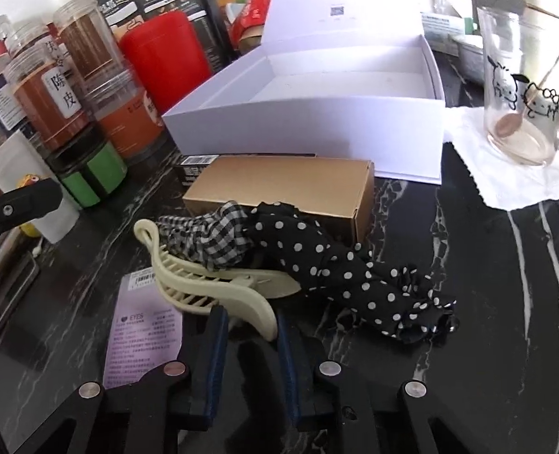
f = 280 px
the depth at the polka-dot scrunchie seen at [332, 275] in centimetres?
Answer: About 10.6 centimetres.
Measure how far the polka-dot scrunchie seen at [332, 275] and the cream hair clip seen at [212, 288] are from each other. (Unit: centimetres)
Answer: Straight line: 4.8 centimetres.
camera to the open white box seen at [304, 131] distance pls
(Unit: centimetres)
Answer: It's 18.4 centimetres away.
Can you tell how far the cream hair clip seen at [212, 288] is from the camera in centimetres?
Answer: Maybe 11.2 centimetres.
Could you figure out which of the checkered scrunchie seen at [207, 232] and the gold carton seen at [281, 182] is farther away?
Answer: That would be the gold carton.
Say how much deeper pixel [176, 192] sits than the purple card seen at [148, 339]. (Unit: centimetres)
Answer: 11.4 centimetres more distance.
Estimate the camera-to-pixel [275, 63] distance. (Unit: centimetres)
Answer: Approximately 36.3 centimetres.
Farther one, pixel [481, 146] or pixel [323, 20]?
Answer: It's pixel [323, 20].
